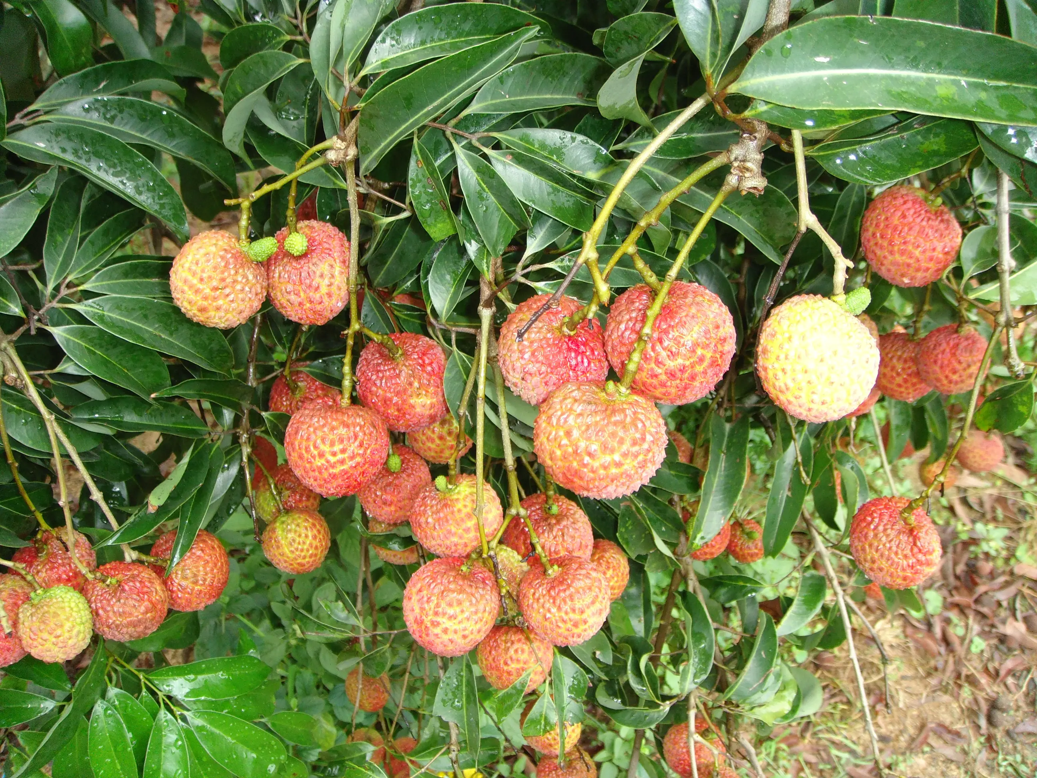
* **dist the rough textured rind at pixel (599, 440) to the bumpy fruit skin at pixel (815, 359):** 6 centimetres.
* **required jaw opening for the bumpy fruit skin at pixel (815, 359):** 3 centimetres.
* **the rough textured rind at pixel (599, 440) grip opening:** 3 centimetres.
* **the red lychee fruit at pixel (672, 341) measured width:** 3 centimetres.
